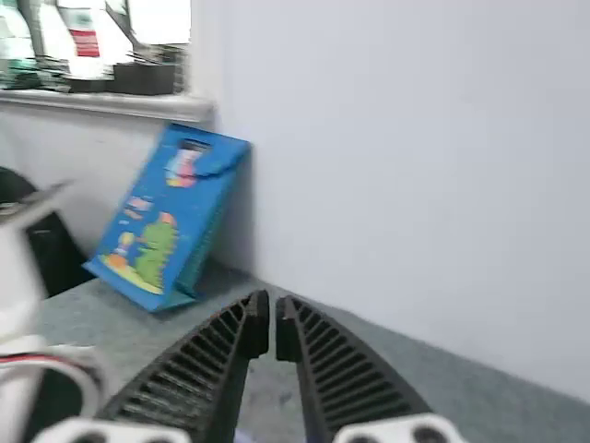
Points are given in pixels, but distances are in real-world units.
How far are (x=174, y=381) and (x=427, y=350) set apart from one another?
17.26 inches

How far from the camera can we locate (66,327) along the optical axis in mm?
521

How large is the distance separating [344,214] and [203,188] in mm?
218

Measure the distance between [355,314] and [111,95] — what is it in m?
0.59

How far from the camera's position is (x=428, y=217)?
0.47 meters

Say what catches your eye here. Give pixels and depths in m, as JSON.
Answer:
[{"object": "plain white wall", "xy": [415, 138], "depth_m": 0.457}, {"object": "blue paper bag", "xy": [171, 217], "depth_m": 0.625}, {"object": "ledge", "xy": [112, 103], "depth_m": 0.759}]

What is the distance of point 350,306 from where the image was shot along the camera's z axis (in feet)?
1.86

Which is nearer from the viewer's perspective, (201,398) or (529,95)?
(201,398)

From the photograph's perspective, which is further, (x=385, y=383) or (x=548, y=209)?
(x=548, y=209)

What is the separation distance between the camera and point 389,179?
48.8 centimetres

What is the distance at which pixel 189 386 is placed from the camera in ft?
0.28

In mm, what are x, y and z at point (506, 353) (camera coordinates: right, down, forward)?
(222, 143, 457)

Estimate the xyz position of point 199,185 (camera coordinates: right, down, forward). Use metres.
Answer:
(-0.155, -0.054, 0.619)

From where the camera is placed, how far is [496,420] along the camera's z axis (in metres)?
0.39

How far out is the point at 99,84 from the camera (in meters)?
0.81

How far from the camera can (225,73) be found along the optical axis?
1.972 ft

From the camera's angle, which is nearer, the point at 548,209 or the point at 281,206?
the point at 548,209

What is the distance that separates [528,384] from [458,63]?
0.33 metres
